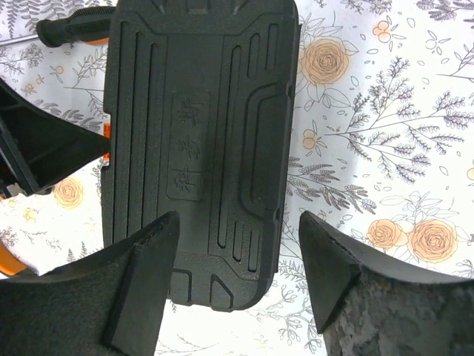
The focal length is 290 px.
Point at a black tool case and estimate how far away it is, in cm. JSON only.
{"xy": [201, 74], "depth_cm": 20.5}
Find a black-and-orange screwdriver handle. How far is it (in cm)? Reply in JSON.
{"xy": [87, 25], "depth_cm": 25.6}
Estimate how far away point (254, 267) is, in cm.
20.9
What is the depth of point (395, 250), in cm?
25.5
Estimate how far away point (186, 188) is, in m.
0.214
